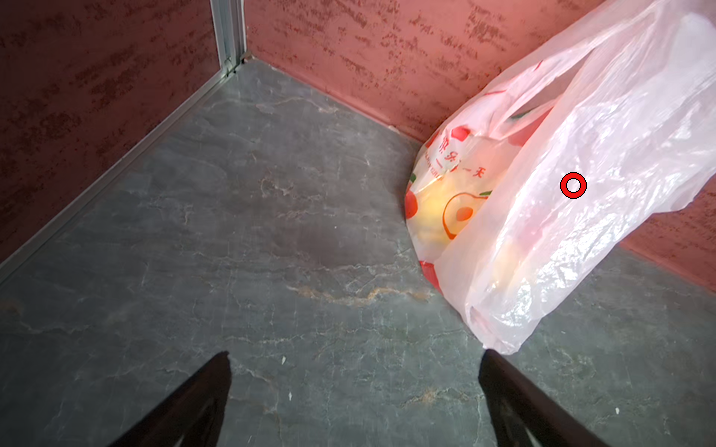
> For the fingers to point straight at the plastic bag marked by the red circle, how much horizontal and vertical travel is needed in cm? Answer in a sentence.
The alignment correction needed for the plastic bag marked by the red circle in the tool frame is 20.0 cm right and 1.3 cm up.
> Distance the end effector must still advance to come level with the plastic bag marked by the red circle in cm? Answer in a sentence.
The approach depth from the fingertips to the plastic bag marked by the red circle is about 15.3 cm.
